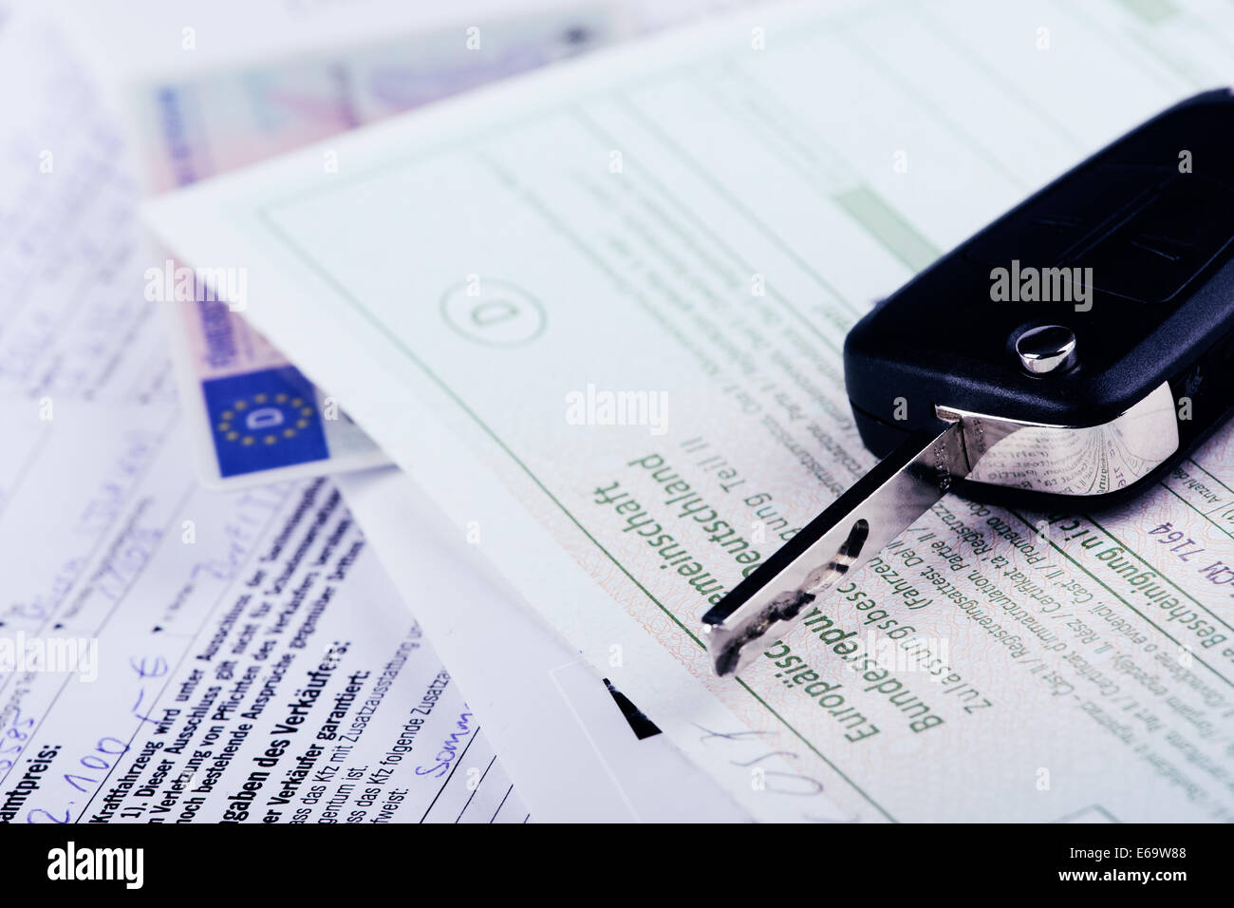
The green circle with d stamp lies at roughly 288 mm from the camera.
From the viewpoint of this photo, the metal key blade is 232 mm away.
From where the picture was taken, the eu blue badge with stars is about 288 mm away.
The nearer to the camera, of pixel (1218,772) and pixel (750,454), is pixel (1218,772).
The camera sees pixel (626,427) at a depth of 269 mm.
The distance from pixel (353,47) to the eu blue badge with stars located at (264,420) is 100 mm.
